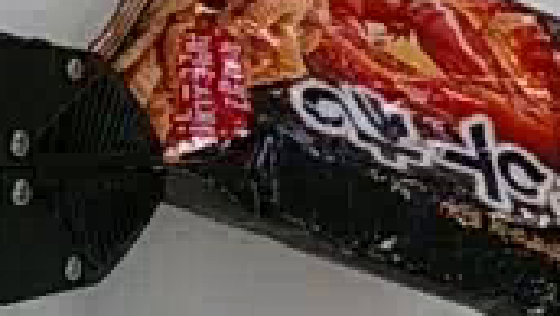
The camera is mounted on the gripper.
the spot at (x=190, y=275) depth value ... 10in
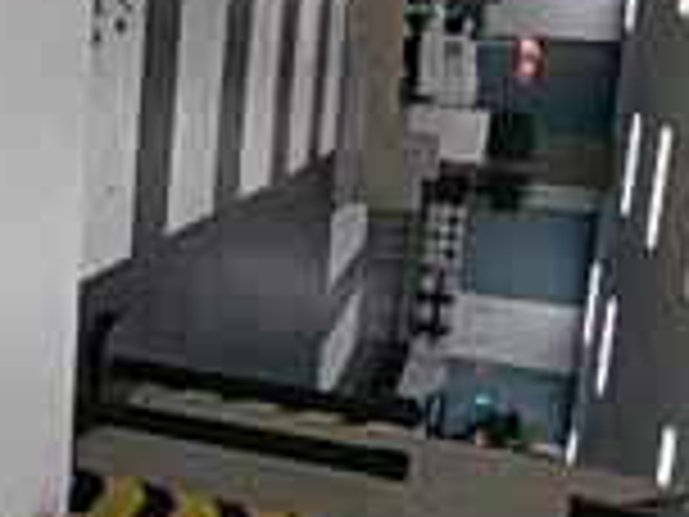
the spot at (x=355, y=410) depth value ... 107in
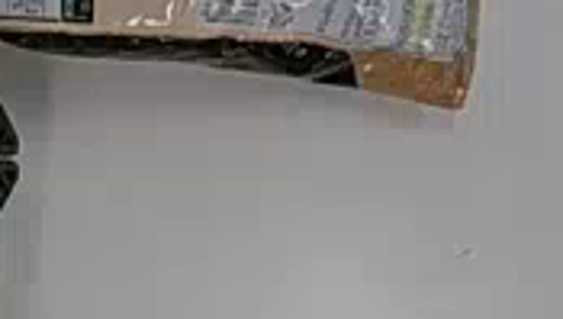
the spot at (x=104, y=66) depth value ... 9in
